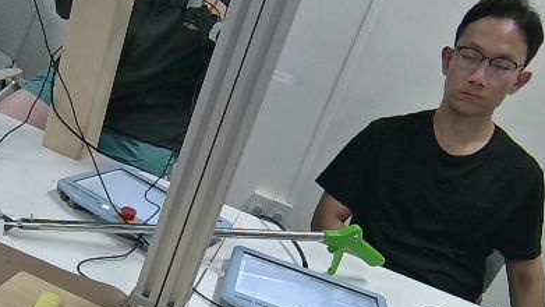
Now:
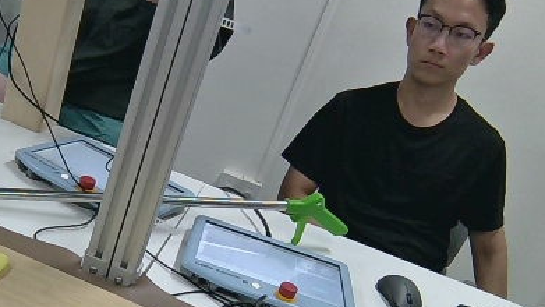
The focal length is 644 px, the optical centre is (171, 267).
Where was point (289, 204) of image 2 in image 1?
[326, 235]
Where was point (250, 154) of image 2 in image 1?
[281, 175]
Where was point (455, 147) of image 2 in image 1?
[492, 176]
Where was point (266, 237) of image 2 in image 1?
[303, 268]
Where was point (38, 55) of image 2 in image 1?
[80, 85]
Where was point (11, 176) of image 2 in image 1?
[54, 206]
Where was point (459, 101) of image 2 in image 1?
[496, 129]
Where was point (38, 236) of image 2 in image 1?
[81, 268]
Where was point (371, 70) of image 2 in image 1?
[405, 93]
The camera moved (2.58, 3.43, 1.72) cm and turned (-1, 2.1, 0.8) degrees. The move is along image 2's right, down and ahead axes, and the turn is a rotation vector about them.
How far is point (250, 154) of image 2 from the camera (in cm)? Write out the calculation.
Match in image 1: (281, 175)
Lens distortion: small
Corrected for the turn = (281, 175) rotated by (1, -2.1, -0.8) degrees = (256, 163)
Disparity in y = 163 - 154 = 9 px, too small to triangulate
Depth by eye ≈ 265.3 cm
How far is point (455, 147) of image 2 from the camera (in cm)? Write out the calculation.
Match in image 1: (492, 176)
Lens distortion: small
Corrected for the turn = (492, 176) rotated by (1, -2.1, -0.8) degrees = (463, 162)
Disparity in y = 162 - 147 = 15 px
Pixels from centre = 162 - 267 = -105 px
Depth = (focal length × move down - pixels from centre × move ahead) / disparity = (644 × 3.43 - (-105) × 1.72) / 15 = (2208.92 - (-180.6)) / 15 = 2389.52 / 15 = 159.3 cm
